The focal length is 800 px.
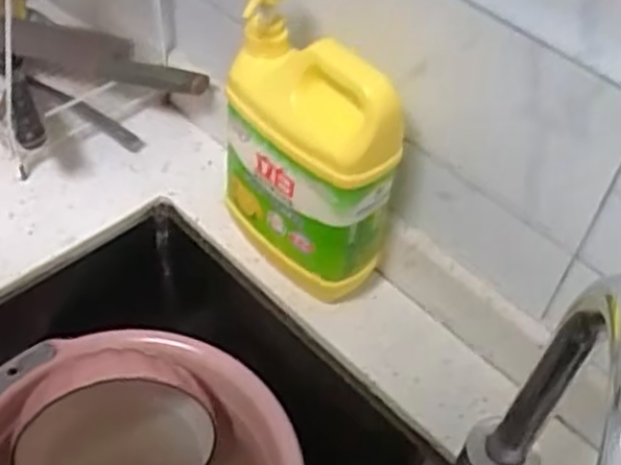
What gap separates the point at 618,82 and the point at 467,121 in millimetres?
138

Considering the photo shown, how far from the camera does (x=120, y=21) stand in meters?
0.85

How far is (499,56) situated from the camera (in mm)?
523

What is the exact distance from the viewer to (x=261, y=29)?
593mm

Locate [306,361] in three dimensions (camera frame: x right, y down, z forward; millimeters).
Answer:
(-5, 128, 790)

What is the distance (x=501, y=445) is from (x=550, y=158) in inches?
7.41

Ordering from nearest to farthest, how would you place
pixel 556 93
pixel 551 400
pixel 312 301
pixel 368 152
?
pixel 551 400
pixel 556 93
pixel 368 152
pixel 312 301

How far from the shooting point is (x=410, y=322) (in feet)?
2.23

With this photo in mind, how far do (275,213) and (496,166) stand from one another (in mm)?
176

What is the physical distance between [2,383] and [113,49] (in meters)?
0.36

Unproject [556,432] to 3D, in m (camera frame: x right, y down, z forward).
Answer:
(0.164, 0.134, 0.542)

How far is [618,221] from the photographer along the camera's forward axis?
0.52m

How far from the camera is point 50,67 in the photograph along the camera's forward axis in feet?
2.71

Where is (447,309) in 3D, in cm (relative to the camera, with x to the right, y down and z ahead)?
(11.3, 6.4, 67.2)

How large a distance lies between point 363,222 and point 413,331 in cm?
12.4

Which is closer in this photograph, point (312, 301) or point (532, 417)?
point (532, 417)

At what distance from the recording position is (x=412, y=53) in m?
0.59

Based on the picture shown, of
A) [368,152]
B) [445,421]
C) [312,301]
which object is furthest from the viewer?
[312,301]

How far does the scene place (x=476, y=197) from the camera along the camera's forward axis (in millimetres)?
612

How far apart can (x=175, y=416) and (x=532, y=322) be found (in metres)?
0.35

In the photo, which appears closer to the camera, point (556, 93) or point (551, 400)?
point (551, 400)

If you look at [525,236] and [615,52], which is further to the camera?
[525,236]

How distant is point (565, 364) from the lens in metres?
0.41
